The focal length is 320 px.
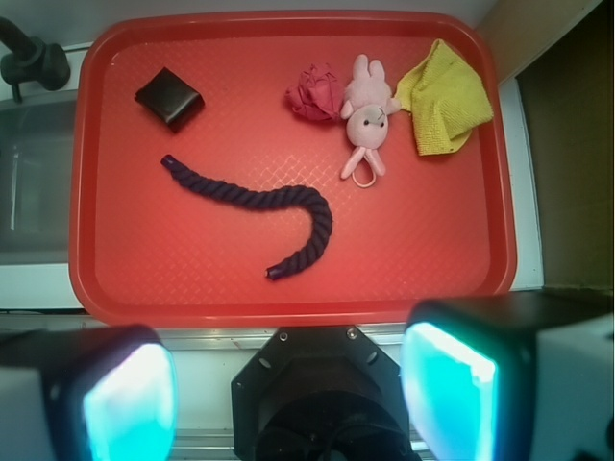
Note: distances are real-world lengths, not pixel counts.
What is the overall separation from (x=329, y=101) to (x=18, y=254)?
33.8cm

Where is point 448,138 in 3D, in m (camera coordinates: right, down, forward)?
(0.142, -0.088, 0.282)

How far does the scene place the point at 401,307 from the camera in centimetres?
28.1

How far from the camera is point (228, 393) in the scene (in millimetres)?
282

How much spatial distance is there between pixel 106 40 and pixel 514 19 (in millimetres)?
393

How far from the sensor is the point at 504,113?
311 millimetres

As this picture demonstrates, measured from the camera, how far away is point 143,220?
292 mm

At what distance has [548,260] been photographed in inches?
11.60

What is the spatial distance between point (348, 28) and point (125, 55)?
0.23 metres

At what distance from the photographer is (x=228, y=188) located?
0.944 ft

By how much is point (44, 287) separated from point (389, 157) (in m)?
0.36

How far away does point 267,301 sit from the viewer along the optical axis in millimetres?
287

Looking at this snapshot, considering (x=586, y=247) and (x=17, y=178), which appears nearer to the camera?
(x=586, y=247)

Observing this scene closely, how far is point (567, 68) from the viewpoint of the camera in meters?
0.25

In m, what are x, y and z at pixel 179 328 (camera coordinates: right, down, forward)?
(-0.103, 0.086, 0.287)

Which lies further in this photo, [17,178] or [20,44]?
[17,178]

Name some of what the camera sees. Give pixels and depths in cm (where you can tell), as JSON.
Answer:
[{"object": "yellow cloth", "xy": [443, 98], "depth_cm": 27.6}, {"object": "black box", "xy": [169, 98], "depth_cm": 28.3}, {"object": "dark navy braided rope", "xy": [258, 204]}, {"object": "red tray", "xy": [289, 303], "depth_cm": 28.6}, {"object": "crumpled red cloth", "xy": [315, 92], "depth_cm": 27.0}, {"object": "pink plush rabbit", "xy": [368, 114], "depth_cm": 27.3}]

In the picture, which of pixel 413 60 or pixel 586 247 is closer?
pixel 586 247
